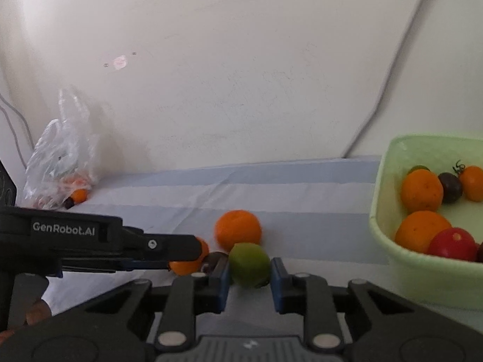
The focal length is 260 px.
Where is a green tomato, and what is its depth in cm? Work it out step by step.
Location: (249, 269)
Edges: (249, 243), (249, 288)
Span in pixels = 288 - 243 = 45 px
Physical span: about 2.6 cm
Depth = focal length * physical span / span in pixels = 260 * 2.6 / 45 = 15.0 cm
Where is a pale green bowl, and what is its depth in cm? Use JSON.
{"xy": [448, 282], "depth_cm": 9.3}
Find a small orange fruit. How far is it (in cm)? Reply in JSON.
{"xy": [79, 195], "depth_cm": 43.2}
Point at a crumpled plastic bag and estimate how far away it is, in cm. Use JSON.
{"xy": [59, 159], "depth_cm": 42.7}
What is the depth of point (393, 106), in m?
0.267
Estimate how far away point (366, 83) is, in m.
0.265
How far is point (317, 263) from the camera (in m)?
0.178
